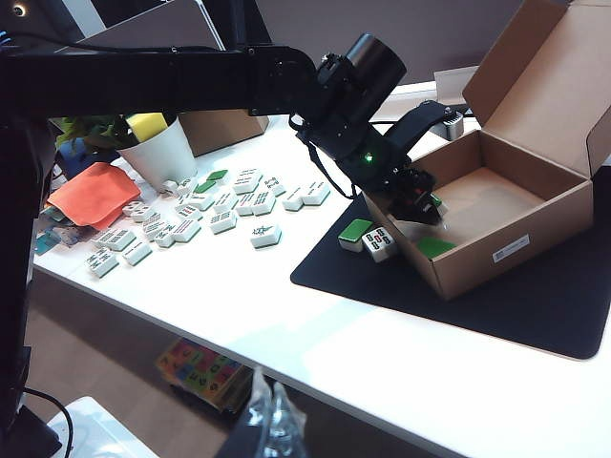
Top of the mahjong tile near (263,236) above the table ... 0.9 inches
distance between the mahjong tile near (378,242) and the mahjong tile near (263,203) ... 11.0 inches
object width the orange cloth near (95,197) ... 6.6 inches
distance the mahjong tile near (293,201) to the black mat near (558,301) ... 17.0 inches
